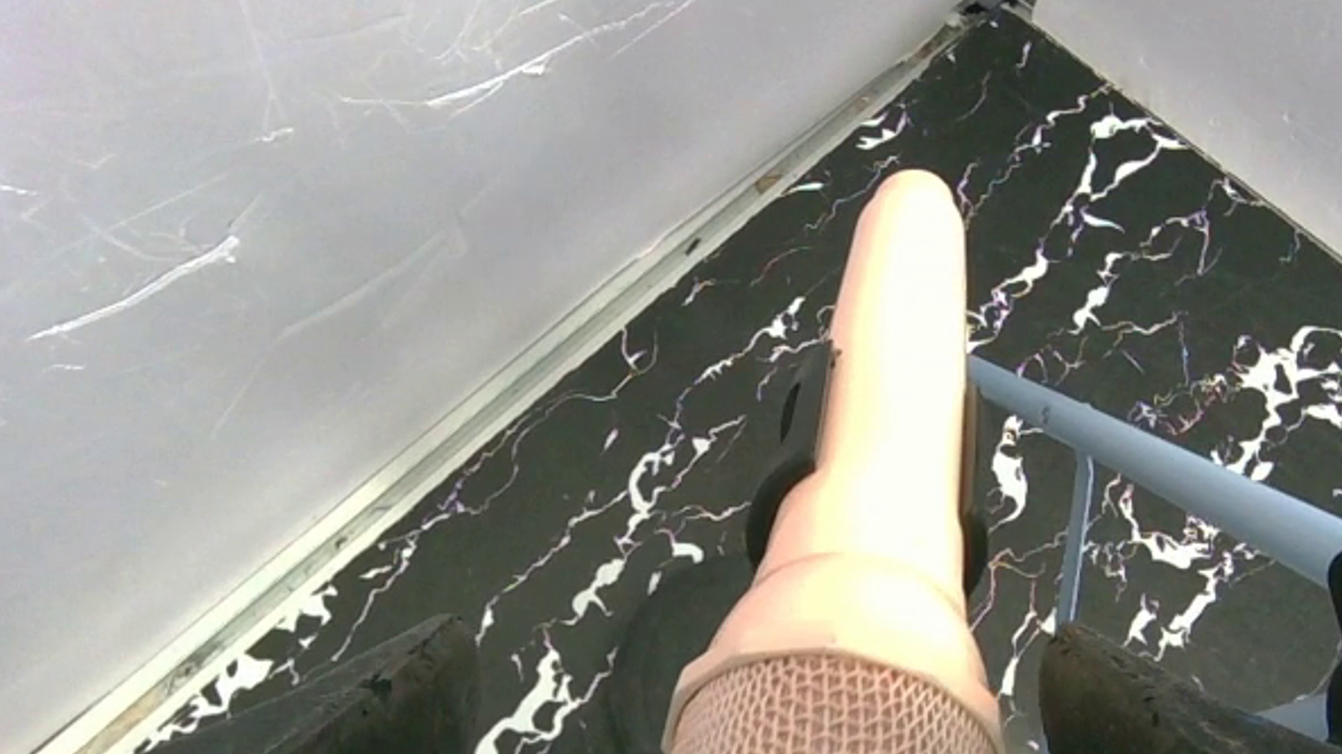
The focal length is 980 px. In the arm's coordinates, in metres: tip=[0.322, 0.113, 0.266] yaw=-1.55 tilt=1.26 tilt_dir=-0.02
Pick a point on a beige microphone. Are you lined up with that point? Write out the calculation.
Beige microphone: at (833, 737)
Where the gripper would land, going straight down: (756, 642)
Offset right in the image ≈ 0.007 m
Offset up in the image ≈ -0.018 m
Image right, in the arm's axes = (cos(yaw), sin(yaw)) = (cos(-1.55), sin(-1.55)) = (0.021, -1.000)
Image up, in the arm's axes = (-sin(yaw), cos(yaw)) = (1.000, 0.021)
Move = offset right · image right + offset up · image up = 0.007 · (0.021, -1.000) + (-0.018) · (1.000, 0.021) = (-0.018, -0.007) m
Goal = tip + move = (0.322, 0.113) + (-0.018, -0.007) = (0.304, 0.106) m
Length of the move = √((-0.018)² + (-0.007)²) = 0.019 m
Lined up (within 0.02 m)? 0.019 < 0.02, so yes
